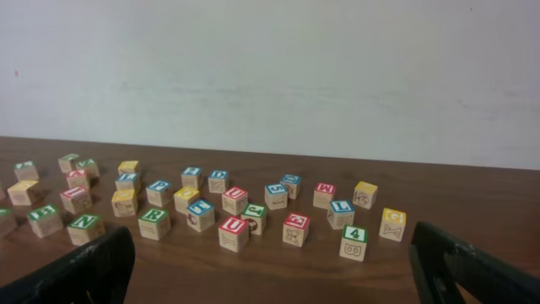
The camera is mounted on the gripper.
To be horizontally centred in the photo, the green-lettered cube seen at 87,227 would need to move right.
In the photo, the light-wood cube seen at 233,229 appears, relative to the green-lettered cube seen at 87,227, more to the right.
